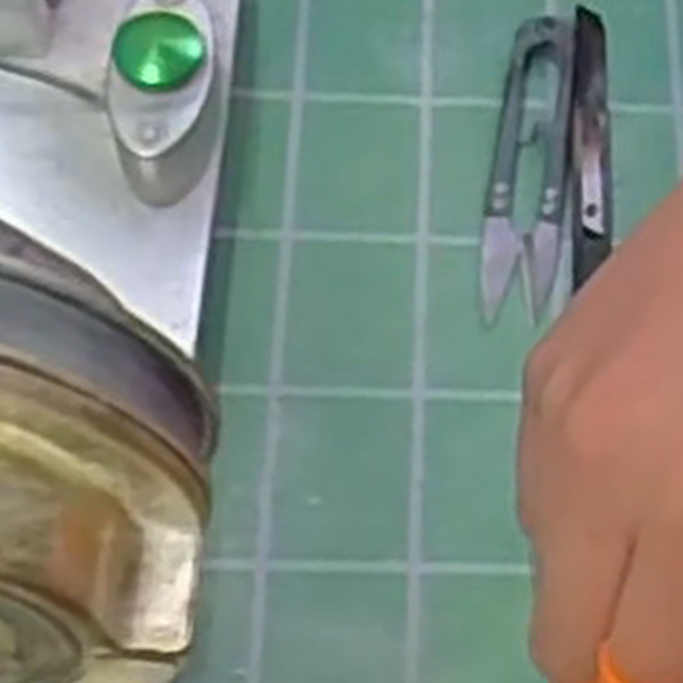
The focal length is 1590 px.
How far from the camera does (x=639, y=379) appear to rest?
309 mm

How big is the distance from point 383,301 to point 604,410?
0.141 meters

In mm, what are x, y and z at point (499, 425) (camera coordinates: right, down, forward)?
(42, 22, 425)

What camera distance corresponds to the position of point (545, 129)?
0.462 metres

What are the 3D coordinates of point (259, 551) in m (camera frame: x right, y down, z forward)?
(-0.020, 0.052, 0.413)

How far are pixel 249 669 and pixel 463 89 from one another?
18.0 centimetres

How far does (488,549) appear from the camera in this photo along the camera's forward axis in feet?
1.348

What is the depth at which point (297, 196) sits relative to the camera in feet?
1.502

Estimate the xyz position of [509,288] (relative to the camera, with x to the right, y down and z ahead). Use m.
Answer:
(0.047, -0.014, 0.441)

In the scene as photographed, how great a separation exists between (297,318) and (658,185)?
0.366 ft

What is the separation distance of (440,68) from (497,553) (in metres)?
0.151

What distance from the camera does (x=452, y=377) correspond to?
1.417 feet

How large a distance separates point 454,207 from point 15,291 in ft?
0.777

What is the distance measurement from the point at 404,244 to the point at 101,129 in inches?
3.51

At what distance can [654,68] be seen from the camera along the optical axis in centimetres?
47.3

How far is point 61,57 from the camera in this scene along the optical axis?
45.7cm

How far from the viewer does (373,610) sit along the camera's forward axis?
1.334ft

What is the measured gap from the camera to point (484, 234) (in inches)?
17.71
